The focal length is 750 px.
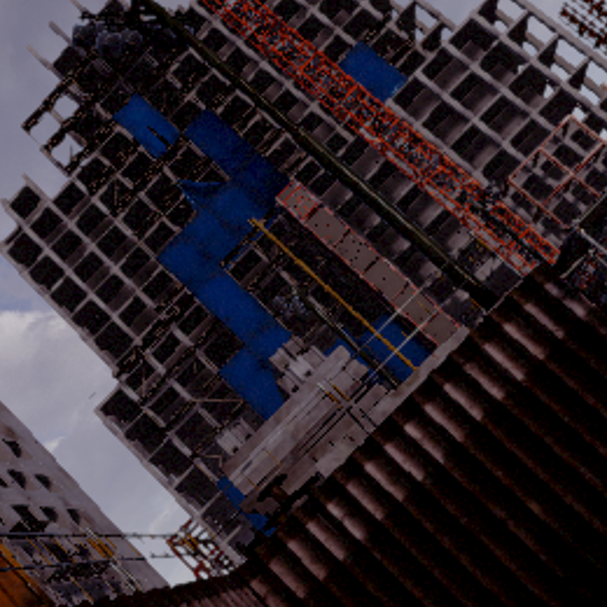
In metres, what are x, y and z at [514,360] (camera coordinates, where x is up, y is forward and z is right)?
(-1.13, 13.50, 3.74)

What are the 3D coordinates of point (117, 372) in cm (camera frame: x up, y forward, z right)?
(-762, 7714, -1938)

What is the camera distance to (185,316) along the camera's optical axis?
262 ft

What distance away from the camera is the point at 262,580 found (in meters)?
13.0

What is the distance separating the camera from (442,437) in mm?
13293

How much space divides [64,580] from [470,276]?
133 ft

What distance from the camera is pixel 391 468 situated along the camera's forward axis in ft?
43.6

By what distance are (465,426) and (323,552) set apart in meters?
3.43

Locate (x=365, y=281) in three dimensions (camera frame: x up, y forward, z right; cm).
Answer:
(142, 7511, 587)

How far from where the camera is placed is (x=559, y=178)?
8191 centimetres

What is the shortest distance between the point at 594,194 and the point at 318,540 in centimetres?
6664

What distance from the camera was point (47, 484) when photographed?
61449mm

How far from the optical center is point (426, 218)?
272ft

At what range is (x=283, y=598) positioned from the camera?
42.1 ft

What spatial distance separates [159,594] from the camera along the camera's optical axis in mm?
9080

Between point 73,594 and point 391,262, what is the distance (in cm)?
4584
